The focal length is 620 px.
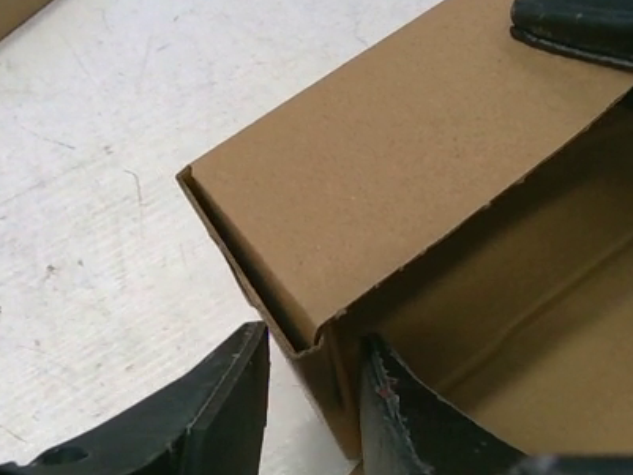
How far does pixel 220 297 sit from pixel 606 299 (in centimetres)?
13.0

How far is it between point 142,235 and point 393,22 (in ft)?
0.47

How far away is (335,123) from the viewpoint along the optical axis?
13.6 cm

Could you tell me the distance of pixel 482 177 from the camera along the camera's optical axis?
0.12m

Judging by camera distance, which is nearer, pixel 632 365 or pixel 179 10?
pixel 632 365

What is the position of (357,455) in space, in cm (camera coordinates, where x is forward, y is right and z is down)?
(18.0, 1.2, 6.4)

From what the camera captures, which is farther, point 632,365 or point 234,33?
point 234,33

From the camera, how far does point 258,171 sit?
134mm

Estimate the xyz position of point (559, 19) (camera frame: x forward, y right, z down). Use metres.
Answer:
(0.129, 0.050, -0.045)

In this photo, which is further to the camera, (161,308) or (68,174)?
(68,174)

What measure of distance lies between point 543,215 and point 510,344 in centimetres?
4.9

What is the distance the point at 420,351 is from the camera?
19.4 cm

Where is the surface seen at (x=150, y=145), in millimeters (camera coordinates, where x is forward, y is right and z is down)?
(260, -68, -37)

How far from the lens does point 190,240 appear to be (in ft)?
0.76

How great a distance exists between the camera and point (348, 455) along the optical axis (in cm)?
18.0

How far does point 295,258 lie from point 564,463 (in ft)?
0.29

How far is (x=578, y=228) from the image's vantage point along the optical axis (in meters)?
0.21

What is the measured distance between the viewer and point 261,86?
269 millimetres

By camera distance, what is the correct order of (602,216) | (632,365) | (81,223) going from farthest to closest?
1. (81,223)
2. (602,216)
3. (632,365)

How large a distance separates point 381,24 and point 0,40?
7.26 inches

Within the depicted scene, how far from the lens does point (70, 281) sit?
231mm

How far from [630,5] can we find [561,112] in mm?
23

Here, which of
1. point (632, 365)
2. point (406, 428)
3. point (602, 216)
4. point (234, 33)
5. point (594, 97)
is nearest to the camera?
point (406, 428)
